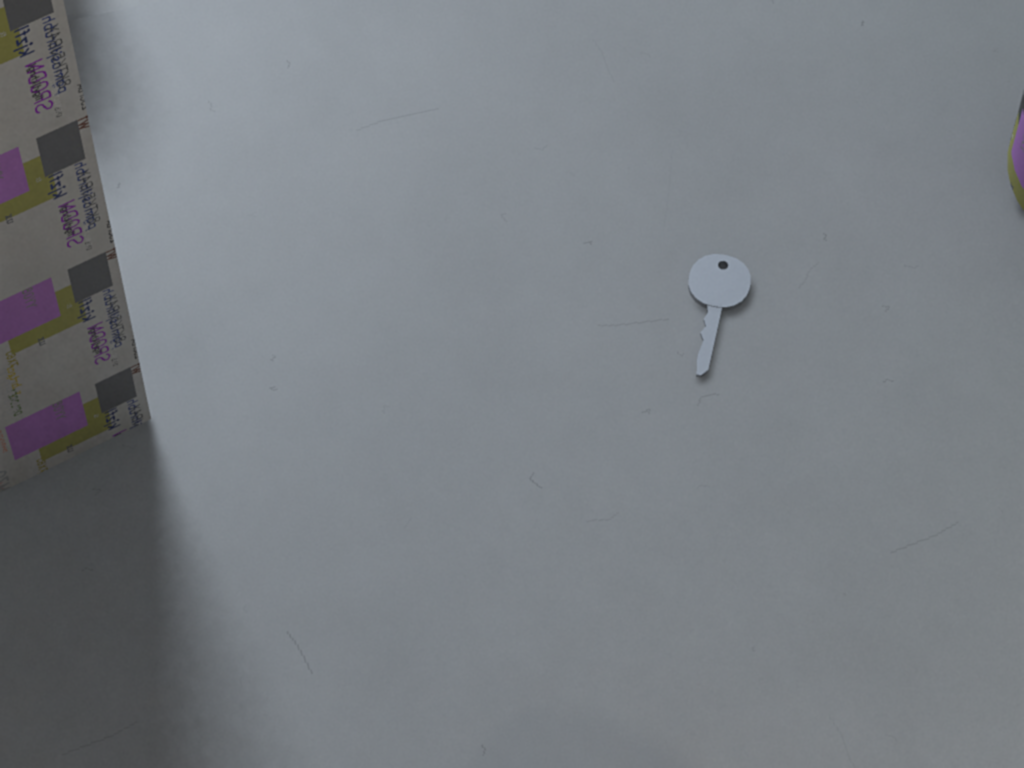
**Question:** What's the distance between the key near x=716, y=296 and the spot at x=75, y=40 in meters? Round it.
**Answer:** 0.28 meters

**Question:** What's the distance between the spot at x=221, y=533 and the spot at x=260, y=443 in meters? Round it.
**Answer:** 0.04 meters

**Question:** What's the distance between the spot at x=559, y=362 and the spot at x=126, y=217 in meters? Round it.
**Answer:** 0.18 meters

